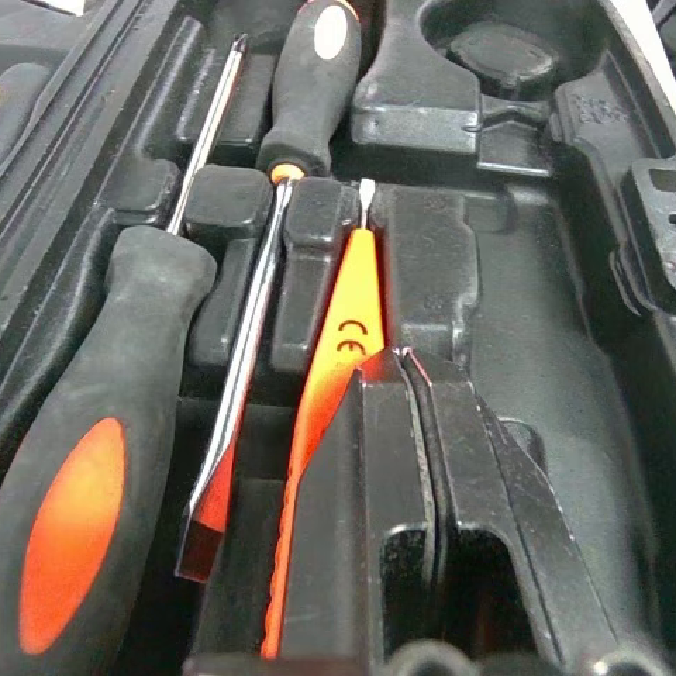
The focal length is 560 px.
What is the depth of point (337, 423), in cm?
9.7
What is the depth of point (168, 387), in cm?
9.8
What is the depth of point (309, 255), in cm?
12.1
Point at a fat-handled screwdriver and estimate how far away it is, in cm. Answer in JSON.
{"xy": [48, 592], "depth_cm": 7.6}
